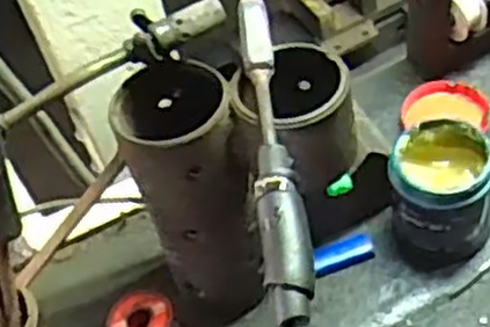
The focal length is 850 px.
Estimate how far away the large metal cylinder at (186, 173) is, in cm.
70.1
